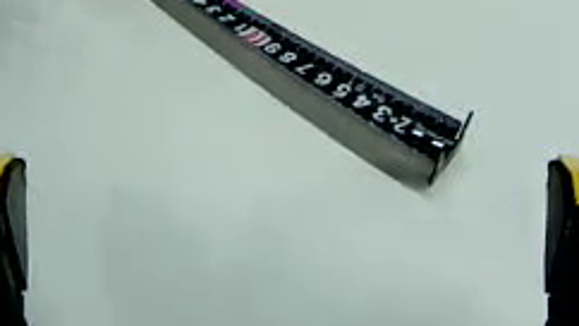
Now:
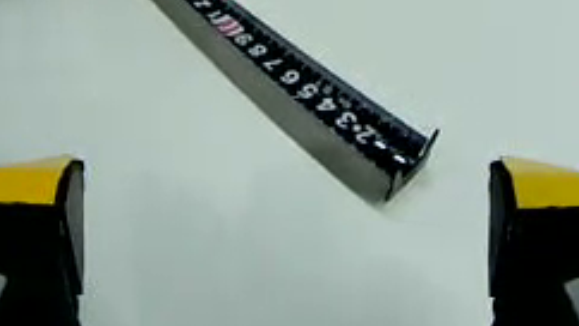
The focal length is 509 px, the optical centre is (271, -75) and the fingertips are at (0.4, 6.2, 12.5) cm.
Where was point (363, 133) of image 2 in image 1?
[399, 124]
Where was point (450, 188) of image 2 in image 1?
[488, 165]
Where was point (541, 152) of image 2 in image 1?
out of view
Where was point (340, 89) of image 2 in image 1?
[373, 86]
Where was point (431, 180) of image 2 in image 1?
[471, 161]
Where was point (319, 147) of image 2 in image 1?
[359, 142]
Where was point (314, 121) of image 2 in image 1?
[352, 117]
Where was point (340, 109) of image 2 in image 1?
[375, 103]
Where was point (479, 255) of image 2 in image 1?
[537, 250]
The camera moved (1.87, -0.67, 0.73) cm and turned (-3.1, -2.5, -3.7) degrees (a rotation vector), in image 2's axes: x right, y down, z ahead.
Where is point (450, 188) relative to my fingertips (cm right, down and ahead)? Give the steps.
In image 1: (488, 165)
Lens distortion: too large to triangulate
Estimated depth ≈ 16.7 cm
Right of the camera ≈ 6.8 cm
Down from the camera ≈ 10.0 cm
From the fingertips = (right, down, depth) - fingertips = (6.8, 10.0, 16.7) - (0.4, 6.2, 12.5) = (6.4, 3.8, 4.2) cm
Between the fingers? no
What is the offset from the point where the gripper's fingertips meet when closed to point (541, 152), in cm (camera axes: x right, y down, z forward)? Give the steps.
In image 1: out of view, so can't triangulate
Estimated depth ≈ 17.5 cm
Right of the camera ≈ 11.2 cm
Down from the camera ≈ 9.4 cm
From the fingertips = (right, down, depth) - fingertips = (11.2, 9.4, 17.5) - (0.4, 6.2, 12.5) = (10.8, 3.2, 5.0) cm
Between the fingers? no
